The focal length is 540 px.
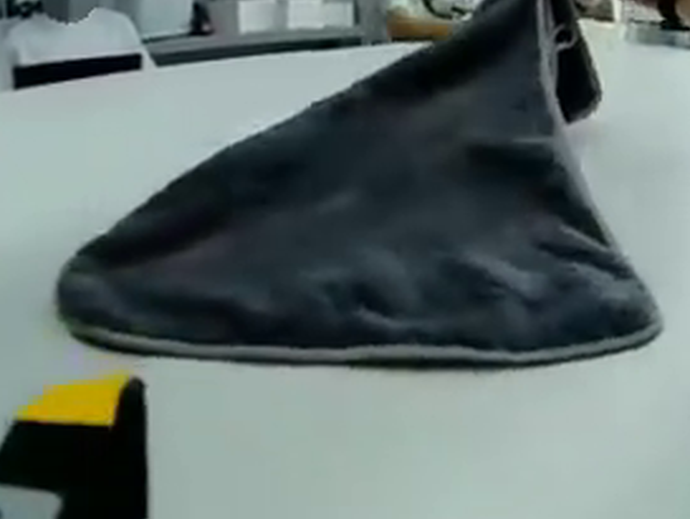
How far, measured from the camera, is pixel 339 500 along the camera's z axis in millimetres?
173

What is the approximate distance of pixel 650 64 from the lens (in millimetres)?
1180

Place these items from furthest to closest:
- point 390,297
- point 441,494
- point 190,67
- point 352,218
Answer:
point 190,67 → point 352,218 → point 390,297 → point 441,494

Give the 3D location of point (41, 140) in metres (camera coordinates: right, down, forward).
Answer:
(-0.384, -0.120, 0.576)

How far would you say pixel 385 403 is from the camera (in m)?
0.216

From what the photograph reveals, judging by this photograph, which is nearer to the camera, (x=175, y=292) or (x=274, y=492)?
(x=274, y=492)

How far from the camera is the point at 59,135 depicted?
0.588 meters

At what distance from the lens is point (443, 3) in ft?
5.991

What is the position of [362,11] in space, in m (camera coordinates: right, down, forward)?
(0.058, -1.220, 2.455)

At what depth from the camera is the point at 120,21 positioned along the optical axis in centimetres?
150.0

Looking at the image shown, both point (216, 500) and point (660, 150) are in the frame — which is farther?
point (660, 150)

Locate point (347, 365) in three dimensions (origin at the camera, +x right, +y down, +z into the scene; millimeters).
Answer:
(0, 48, 239)

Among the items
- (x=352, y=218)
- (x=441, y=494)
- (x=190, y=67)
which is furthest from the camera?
(x=190, y=67)

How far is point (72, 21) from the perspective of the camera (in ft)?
4.634

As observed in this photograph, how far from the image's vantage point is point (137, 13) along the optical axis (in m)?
1.921

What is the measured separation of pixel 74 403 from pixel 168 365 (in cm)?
14.2

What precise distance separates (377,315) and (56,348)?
166mm

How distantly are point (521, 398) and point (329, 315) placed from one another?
0.098 m

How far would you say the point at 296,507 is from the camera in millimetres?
170

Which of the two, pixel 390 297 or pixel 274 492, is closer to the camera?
pixel 274 492

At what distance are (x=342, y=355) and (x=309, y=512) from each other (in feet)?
0.293

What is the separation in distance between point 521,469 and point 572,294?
0.114 meters

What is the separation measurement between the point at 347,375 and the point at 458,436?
0.190ft
